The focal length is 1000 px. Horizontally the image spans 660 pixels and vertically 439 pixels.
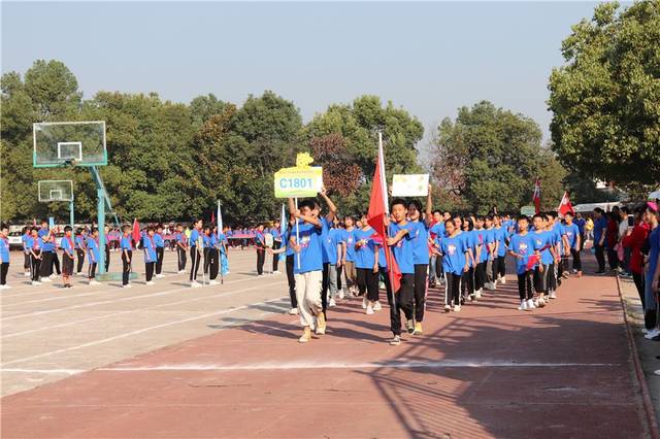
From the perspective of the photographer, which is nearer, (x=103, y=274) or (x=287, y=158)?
(x=103, y=274)

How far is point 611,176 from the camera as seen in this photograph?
30.3 m

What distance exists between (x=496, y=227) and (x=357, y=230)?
4.78 m

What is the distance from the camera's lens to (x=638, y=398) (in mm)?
8695

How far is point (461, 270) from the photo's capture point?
18.0m

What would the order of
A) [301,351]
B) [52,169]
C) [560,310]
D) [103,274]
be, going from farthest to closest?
[52,169]
[103,274]
[560,310]
[301,351]

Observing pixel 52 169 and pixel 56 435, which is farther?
pixel 52 169

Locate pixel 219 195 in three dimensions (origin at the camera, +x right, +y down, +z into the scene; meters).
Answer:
(-8.23, -1.80, 74.00)

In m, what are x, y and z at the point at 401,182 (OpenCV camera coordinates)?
(2.23, -1.14, 31.03)

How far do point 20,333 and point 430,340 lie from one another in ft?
22.9

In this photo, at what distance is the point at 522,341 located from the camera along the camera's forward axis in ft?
42.8

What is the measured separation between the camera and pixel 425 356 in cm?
1195

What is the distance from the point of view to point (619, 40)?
2828 centimetres

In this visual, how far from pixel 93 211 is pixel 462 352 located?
63136 millimetres

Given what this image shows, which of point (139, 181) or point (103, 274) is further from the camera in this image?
point (139, 181)

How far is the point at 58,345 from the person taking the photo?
14344mm

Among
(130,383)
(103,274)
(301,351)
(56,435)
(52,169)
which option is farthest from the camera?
(52,169)

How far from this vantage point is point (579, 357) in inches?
447

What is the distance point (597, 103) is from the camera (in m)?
27.8

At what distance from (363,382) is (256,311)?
9.38 m

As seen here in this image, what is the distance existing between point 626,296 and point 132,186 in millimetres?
58738

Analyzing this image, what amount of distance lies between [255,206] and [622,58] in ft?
158

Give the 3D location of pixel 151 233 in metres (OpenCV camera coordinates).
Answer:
(-5.30, 0.41, 29.53)
